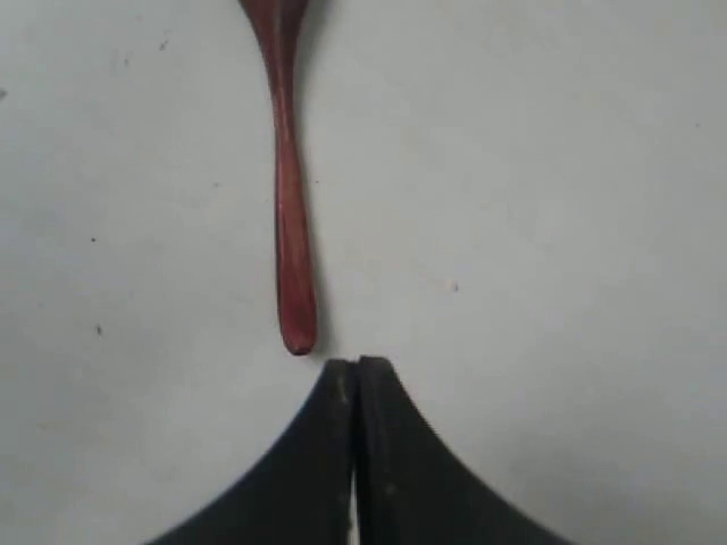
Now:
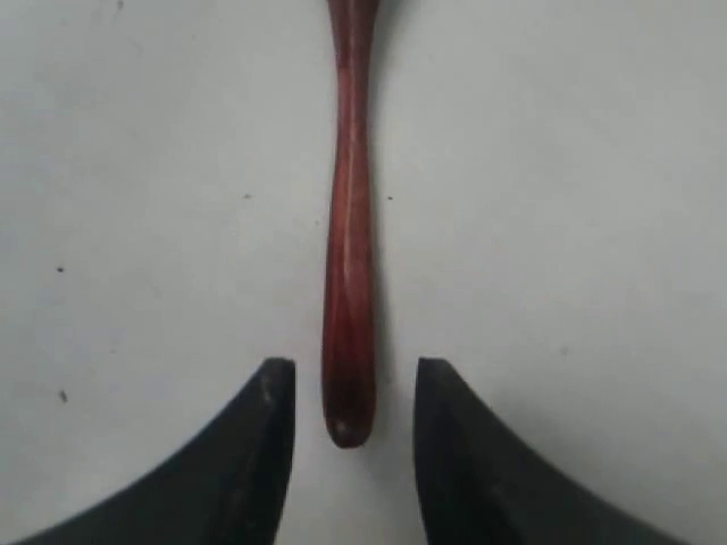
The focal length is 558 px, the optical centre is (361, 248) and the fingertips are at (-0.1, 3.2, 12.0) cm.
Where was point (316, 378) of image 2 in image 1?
[274, 308]
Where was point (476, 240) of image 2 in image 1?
[383, 209]
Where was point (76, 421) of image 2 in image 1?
[108, 348]
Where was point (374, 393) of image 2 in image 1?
[315, 316]
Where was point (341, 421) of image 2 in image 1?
[293, 337]
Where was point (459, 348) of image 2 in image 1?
[378, 289]
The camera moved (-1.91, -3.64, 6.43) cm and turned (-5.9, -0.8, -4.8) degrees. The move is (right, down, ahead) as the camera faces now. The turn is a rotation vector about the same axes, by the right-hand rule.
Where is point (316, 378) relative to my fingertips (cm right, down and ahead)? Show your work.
In image 1: (274, 308)
Lens distortion: small
Without the rotation = (274, 308) rotated by (5.9, 0.8, 4.8) degrees = (280, 243)
Shift in y = 243 - 378 = -135 px
Pixels from centre = 243 - 248 = -5 px
Depth = (focal length · move down - pixels from centre · move ahead) / shift = (558 · (-3.64) - (-5) · 6.43) / (-135) = (-2031.12 - (-32.15)) / (-135) = -1998.97 / (-135) = 14.8 cm
Right of the camera = (x - centre x) · depth / focal length = (316 - 361) · 14.8 / 558 = -1.2 cm
Down from the camera = (y - centre y) · depth / focal length = (378 - 248) · 14.8 / 558 = 3.4 cm
Offset = (right, down, depth) - fingertips = (-1.2, 3.4, 14.8) - (-0.1, 3.2, 12.0) = (-1.1, 0.2, 2.8) cm
If I closed now, would that point be between the fingertips? no
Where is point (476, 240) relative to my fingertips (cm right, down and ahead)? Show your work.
In image 1: (383, 209)
Lens distortion: small
Without the rotation = (383, 209) rotated by (5.9, 0.8, 4.8) degrees = (397, 153)
Shift in y = 153 - 240 = -87 px
Pixels from centre = 153 - 248 = -95 px
Depth = (focal length · move down - pixels from centre · move ahead) / shift = (558 · (-3.64) - (-95) · 6.43) / (-87) = (-2031.12 - (-610.85)) / (-87) = -1420.27 / (-87) = 16.3 cm
Right of the camera = (x - centre x) · depth / focal length = (476 - 361) · 16.3 / 558 = 3.4 cm
Down from the camera = (y - centre y) · depth / focal length = (240 - 248) · 16.3 / 558 = -0.2 cm
Offset = (right, down, depth) - fingertips = (3.4, -0.2, 16.3) - (-0.1, 3.2, 12.0) = (3.5, -3.4, 4.3) cm
If I closed now, would that point be between the fingertips? no
